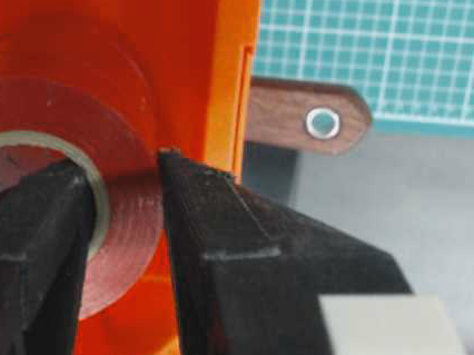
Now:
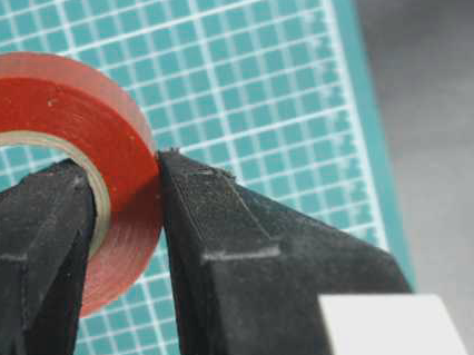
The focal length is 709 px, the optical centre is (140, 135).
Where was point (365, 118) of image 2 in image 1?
out of view
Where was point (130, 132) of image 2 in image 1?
moved
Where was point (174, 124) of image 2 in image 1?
out of view
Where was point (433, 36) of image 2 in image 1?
out of view
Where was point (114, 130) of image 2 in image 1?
moved
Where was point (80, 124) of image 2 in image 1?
moved
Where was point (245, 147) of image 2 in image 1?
out of view
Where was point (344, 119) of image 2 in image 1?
out of view
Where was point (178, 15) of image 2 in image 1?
out of view
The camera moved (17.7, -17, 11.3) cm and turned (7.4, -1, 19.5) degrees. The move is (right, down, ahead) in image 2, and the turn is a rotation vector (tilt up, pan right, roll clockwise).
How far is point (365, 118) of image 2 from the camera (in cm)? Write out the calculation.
Match in image 1: out of view, so can't triangulate
Estimated depth: about 28.3 cm
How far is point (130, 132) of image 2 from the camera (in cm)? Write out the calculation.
Match in image 1: it moved, so can't triangulate
Estimated depth: about 14.8 cm
